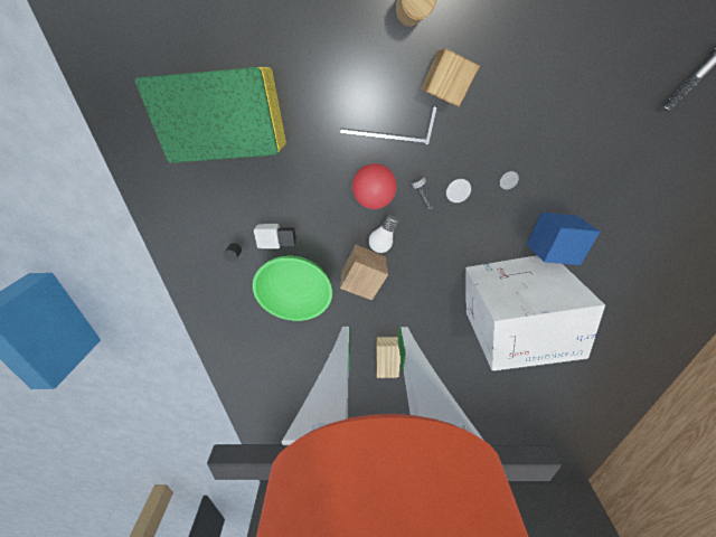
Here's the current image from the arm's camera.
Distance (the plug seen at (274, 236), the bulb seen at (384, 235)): 0.120 meters.
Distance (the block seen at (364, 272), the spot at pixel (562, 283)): 0.207 meters.
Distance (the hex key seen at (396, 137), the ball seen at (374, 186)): 0.056 meters.
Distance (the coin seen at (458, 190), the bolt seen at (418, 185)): 0.047 meters.
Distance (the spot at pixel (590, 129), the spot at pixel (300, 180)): 0.284 meters.
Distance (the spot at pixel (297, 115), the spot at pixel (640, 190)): 0.362 meters.
